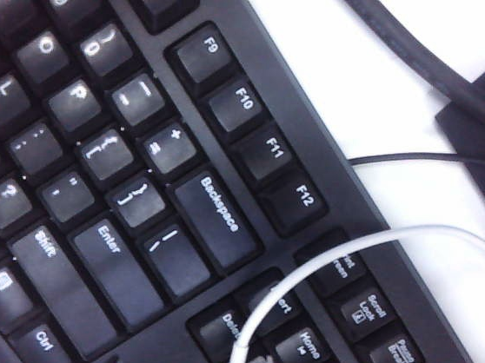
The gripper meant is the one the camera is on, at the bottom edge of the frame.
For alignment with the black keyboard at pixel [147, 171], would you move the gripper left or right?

left

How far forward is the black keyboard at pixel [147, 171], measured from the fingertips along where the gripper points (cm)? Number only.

6.1

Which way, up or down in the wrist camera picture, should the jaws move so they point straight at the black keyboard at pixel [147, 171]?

up

